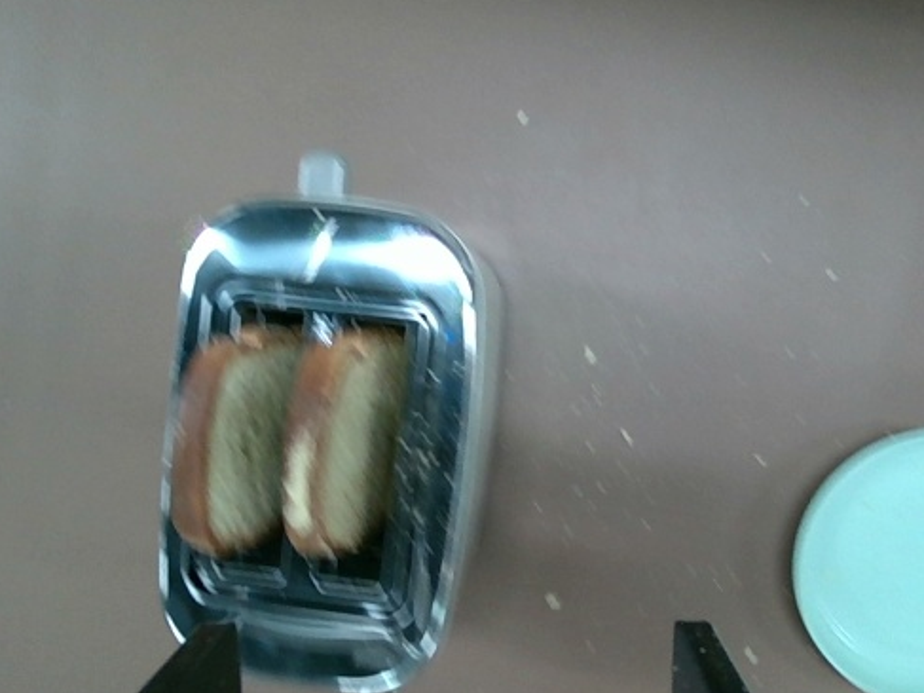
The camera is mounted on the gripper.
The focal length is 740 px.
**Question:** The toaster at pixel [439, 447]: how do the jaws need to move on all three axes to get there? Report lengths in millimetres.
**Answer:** 22 mm to the left, 2 mm up, 198 mm forward

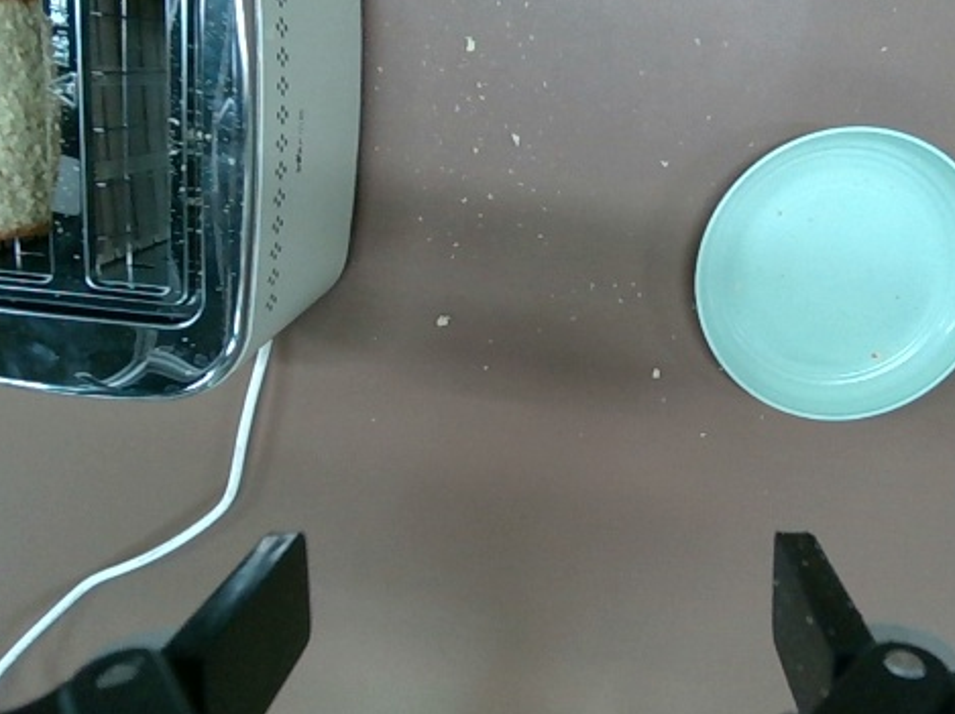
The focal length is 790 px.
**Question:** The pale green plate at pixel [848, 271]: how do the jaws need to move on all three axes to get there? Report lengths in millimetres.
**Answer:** 181 mm to the right, 16 mm up, 369 mm forward

